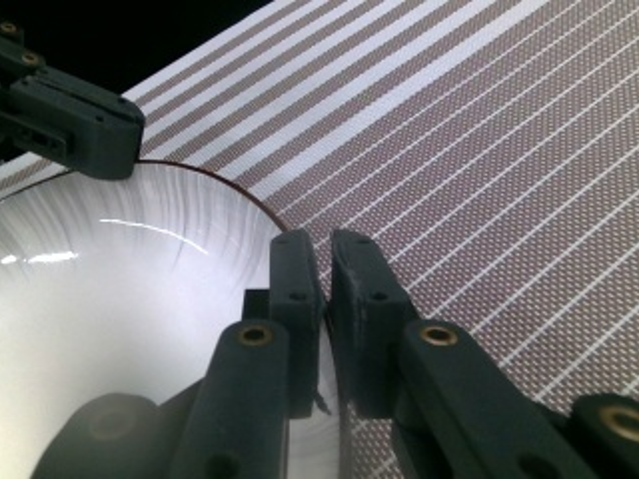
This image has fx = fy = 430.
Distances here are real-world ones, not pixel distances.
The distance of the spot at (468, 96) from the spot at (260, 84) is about eleven centimetres.
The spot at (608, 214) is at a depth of sixteen centimetres.
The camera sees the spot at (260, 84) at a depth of twenty-five centimetres.
